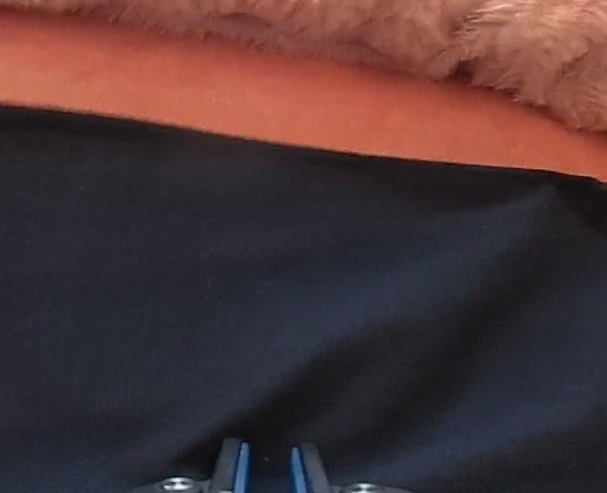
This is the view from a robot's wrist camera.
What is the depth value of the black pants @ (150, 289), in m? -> 0.213 m
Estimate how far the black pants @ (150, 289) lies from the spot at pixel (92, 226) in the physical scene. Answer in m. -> 0.038 m
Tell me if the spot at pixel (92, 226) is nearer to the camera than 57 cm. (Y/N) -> Y
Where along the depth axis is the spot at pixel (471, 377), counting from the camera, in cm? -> 21.2 cm
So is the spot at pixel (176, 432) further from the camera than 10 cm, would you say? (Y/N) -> Y
